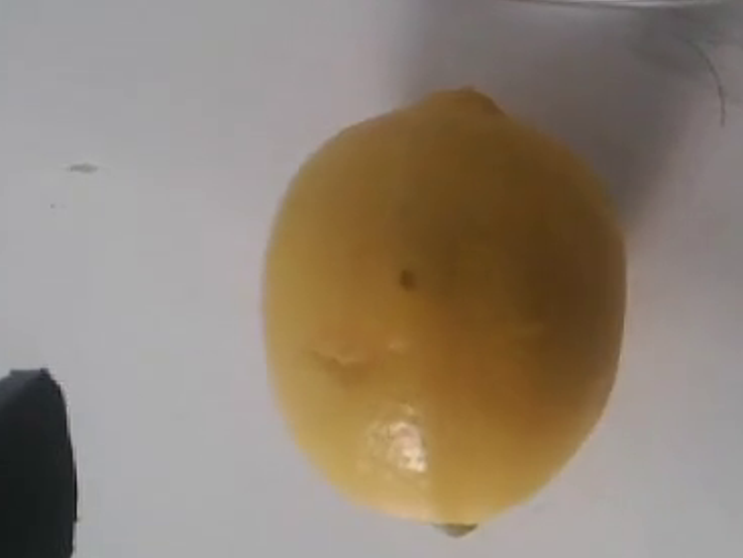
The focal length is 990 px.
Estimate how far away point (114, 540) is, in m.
0.21
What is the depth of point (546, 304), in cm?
13.7
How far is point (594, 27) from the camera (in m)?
0.18
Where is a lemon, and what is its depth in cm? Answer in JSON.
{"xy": [445, 304], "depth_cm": 13.4}
